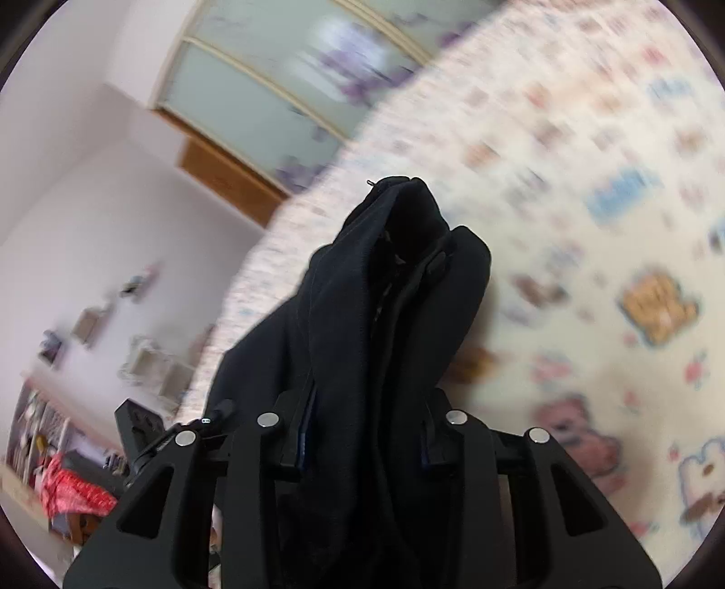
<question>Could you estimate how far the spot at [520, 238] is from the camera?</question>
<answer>I'd say 5.5 in.</answer>
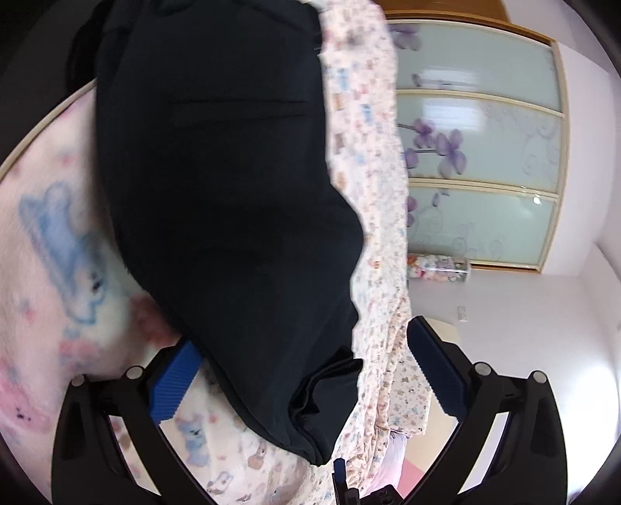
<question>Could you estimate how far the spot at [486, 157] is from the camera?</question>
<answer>I'd say 63.7 in.</answer>
